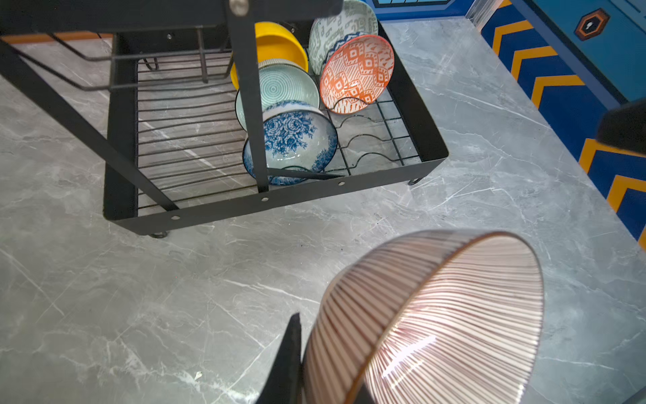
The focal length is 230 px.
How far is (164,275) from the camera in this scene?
27.2 centimetres

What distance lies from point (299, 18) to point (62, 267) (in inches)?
14.06

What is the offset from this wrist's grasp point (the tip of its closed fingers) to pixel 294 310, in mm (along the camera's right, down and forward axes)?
(-25, 78, 184)

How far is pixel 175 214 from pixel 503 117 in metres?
0.60

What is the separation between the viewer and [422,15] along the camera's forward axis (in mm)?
576

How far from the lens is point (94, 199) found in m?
0.29

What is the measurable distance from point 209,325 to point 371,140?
0.34 meters

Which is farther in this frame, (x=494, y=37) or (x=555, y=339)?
(x=494, y=37)

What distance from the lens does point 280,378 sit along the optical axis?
0.197 feet

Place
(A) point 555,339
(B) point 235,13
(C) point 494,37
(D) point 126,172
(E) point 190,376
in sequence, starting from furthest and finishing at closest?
(C) point 494,37
(A) point 555,339
(E) point 190,376
(D) point 126,172
(B) point 235,13

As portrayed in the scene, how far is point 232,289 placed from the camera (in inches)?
10.89

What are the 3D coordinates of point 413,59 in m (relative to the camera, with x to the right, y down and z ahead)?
(0.212, -0.277, 0.486)

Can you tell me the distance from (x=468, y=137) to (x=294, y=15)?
0.43 m

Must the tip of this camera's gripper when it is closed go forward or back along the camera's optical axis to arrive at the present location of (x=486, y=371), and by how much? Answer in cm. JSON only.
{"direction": "forward", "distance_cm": 1.7}

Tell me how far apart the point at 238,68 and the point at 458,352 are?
182 millimetres

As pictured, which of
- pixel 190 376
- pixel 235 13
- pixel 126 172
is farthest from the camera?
pixel 190 376

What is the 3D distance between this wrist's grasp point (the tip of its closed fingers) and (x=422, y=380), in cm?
7.2

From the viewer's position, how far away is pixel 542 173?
41.7 cm

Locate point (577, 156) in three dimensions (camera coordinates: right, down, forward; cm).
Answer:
(56.7, -8.2, 48.8)

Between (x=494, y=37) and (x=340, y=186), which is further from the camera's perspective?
(x=494, y=37)

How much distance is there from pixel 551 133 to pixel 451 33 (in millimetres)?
302

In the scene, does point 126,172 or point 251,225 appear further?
point 251,225

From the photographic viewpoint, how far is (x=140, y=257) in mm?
275

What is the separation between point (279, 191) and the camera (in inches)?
10.22

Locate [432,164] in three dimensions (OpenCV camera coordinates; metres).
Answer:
(0.158, -0.042, 0.303)

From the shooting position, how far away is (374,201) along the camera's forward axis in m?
0.35

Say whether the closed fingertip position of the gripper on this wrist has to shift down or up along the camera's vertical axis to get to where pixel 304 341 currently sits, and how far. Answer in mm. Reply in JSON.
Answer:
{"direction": "down", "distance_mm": 107}
